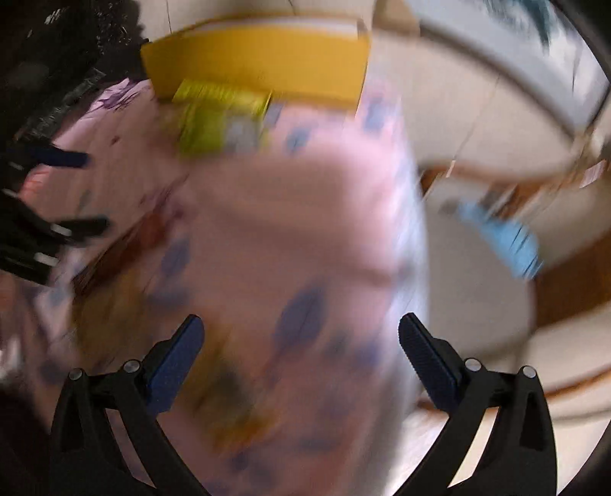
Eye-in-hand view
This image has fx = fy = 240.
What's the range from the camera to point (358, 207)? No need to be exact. Point (358, 207) sits about 9 in away.
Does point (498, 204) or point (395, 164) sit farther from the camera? The farther one is point (498, 204).
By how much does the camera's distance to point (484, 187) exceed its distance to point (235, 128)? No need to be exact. Just about 8 in.
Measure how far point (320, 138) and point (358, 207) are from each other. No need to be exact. I get 5 in.
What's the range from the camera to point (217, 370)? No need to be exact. Somewhere near 6 in.
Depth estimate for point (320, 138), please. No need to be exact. About 11 in.
